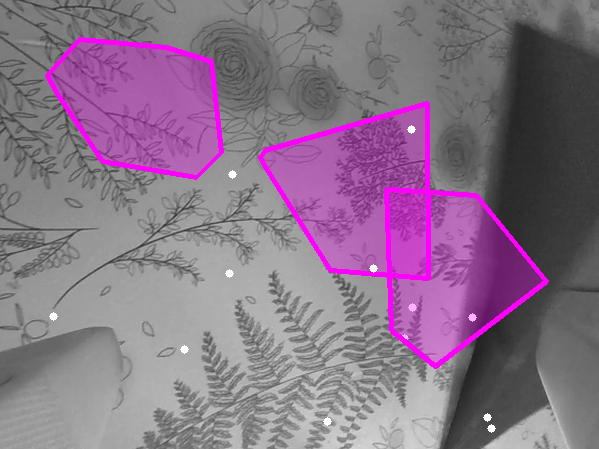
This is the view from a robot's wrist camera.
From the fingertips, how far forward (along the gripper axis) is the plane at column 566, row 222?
About 40 mm.
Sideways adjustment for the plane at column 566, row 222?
Right 72 mm.
